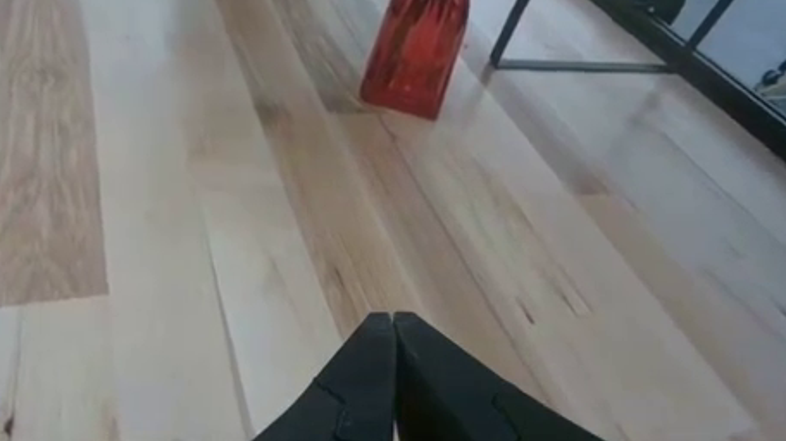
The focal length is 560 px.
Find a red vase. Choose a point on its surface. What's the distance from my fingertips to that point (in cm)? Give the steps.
Where the fingertips would meet: pixel (392, 332), depth ≈ 10.9 cm
Red vase: pixel (417, 43), depth ≈ 32.9 cm
Forward = object depth - fingertip depth = 32.9 - 10.9 = 22.0 cm
Right of the fingertips ≈ 3.6 cm
Down from the fingertips ≈ -13.2 cm
Straight-line distance = √(forward² + right² + down²) = √(22.0² + 3.6² + (-13.2)²) = 25.9 cm
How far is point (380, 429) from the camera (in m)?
0.06
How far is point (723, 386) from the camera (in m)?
0.26
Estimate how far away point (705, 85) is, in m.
0.48
